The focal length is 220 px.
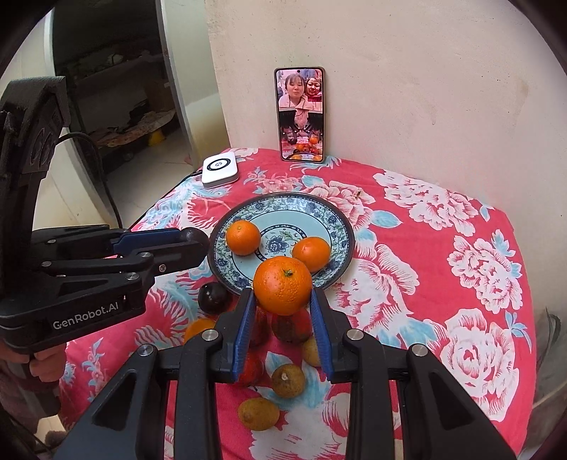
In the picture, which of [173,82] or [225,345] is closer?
[225,345]

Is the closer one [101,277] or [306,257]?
[101,277]

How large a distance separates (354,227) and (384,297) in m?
0.091

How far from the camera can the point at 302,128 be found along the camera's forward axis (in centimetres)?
31.3

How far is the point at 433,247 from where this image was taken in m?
0.206

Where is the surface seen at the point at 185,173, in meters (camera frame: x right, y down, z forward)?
(-0.777, -0.504, 1.533)

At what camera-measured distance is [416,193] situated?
0.274m

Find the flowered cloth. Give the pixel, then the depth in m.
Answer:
[425,268], 0.189 m

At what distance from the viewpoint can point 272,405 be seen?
113 millimetres

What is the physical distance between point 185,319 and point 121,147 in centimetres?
292.3

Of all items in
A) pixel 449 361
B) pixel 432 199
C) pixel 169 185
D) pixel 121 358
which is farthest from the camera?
pixel 169 185

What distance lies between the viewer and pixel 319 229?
9.25 inches

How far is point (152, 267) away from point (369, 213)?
9.27 inches

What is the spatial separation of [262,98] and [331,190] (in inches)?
8.14

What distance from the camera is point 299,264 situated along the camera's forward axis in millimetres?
122

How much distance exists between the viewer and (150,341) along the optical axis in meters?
0.160

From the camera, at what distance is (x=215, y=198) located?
0.971 ft

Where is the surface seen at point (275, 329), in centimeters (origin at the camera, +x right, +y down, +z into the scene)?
(-0.6, 6.5, 14.6)
